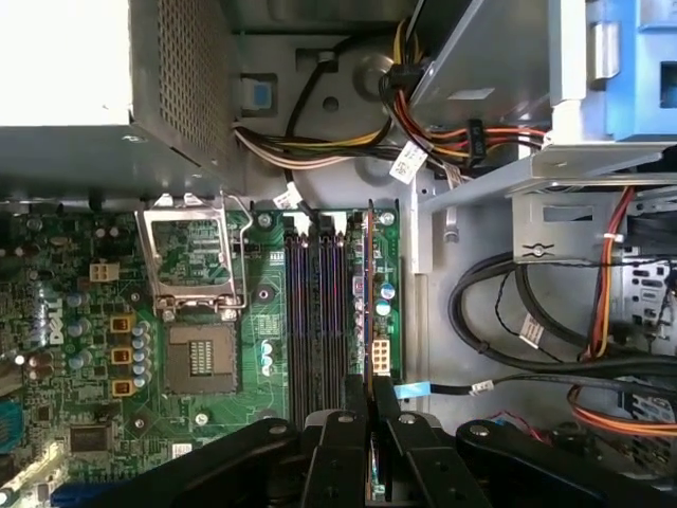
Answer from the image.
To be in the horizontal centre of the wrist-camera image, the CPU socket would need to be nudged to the right.
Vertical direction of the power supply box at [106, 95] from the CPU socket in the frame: up
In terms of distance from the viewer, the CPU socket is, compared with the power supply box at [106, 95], farther.
